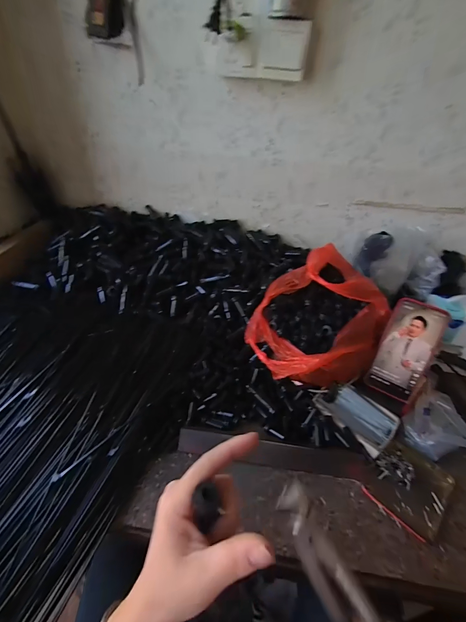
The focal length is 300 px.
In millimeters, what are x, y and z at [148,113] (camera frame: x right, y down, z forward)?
(-189, -441, 672)

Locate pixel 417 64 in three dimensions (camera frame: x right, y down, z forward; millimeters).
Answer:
(346, -463, 563)

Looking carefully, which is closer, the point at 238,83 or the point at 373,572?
the point at 373,572

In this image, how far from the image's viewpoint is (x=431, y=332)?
0.49m

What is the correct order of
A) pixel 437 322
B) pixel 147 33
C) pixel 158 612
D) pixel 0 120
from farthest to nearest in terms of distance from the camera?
pixel 0 120 > pixel 147 33 > pixel 437 322 > pixel 158 612

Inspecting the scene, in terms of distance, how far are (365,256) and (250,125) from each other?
1.305ft

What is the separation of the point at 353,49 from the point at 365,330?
0.53m

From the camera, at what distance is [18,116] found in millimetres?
674

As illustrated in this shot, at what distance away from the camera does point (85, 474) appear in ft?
1.35

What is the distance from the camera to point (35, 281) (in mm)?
675

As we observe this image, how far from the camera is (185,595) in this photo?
7.34 inches

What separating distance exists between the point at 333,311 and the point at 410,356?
0.14m

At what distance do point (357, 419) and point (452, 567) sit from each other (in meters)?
0.21

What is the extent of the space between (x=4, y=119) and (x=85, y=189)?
0.682 feet

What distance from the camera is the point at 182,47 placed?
0.60 metres

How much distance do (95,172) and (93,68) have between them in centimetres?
23.1

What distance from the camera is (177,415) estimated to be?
19.72 inches

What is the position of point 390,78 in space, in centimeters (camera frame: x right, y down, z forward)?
(30.7, -45.3, 58.5)

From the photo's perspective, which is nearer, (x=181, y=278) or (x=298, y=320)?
(x=298, y=320)

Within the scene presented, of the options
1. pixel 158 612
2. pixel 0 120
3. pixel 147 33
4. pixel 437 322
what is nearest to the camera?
pixel 158 612

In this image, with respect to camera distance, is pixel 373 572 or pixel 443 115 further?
pixel 443 115

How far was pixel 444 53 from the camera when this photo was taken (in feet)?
1.79

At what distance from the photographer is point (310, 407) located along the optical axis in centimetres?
51.6
